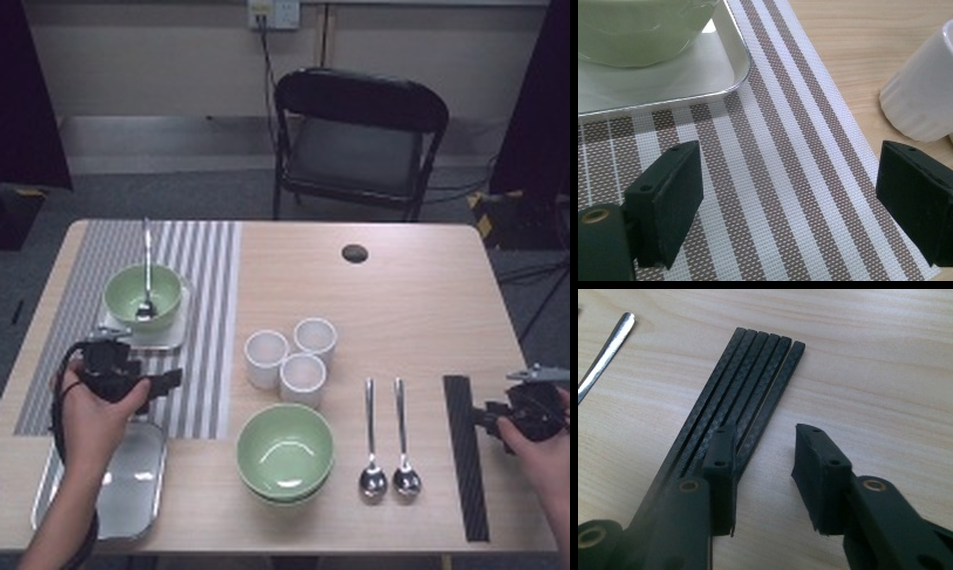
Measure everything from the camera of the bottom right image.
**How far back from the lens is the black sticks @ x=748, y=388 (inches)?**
5.0 in.

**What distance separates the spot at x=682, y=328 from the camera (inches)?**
5.9 in.

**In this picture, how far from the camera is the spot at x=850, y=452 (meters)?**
0.120 m.

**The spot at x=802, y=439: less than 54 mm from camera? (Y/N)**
N.

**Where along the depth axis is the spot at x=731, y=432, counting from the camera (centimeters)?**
9.1 cm.

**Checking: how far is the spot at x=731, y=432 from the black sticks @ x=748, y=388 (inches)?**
1.7 in.

